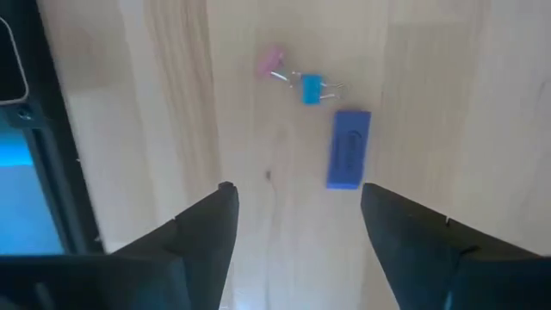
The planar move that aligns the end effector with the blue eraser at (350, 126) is 3.1cm to the right and 1.6cm up.
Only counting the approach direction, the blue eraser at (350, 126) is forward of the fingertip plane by 5.5cm.
